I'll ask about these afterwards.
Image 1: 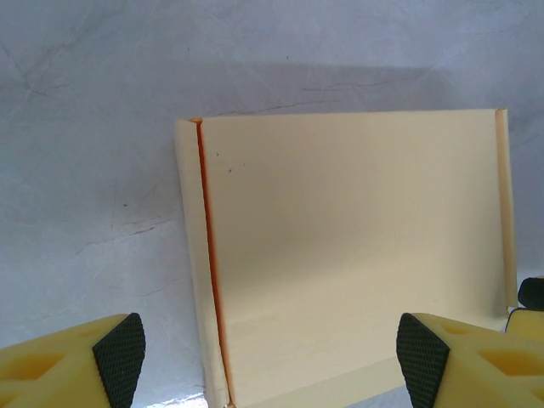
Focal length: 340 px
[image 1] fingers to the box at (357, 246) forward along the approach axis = 4.9 cm
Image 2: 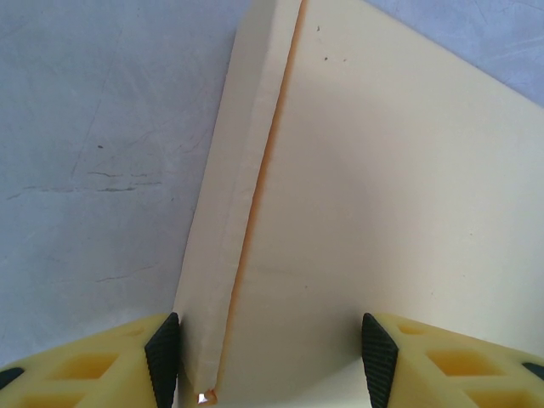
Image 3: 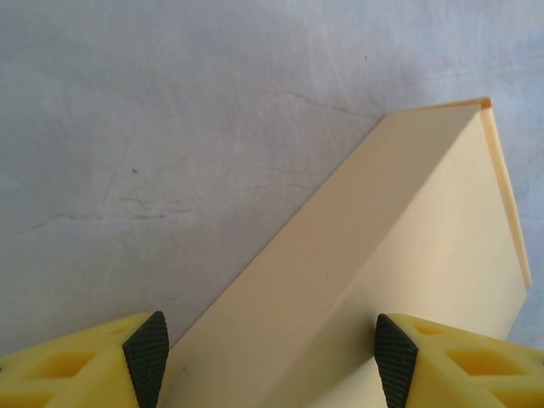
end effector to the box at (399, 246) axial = 1.5 cm
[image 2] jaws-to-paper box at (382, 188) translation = 3.2 cm right, then 3.5 cm up, then 1.8 cm forward
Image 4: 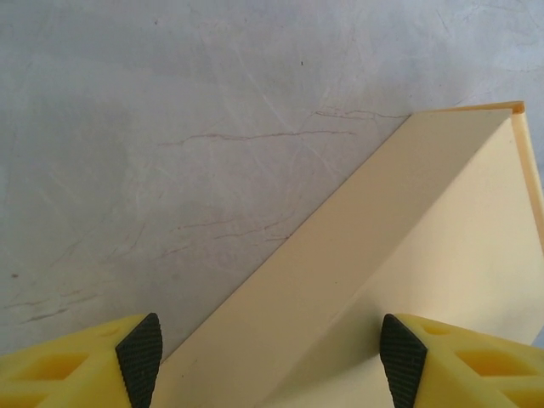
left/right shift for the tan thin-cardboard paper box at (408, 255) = 4.0 cm right
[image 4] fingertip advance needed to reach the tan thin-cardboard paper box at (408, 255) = 1.2 cm
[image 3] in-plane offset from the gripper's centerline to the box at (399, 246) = 3.9 cm right, then 1.8 cm up
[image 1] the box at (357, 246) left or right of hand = right
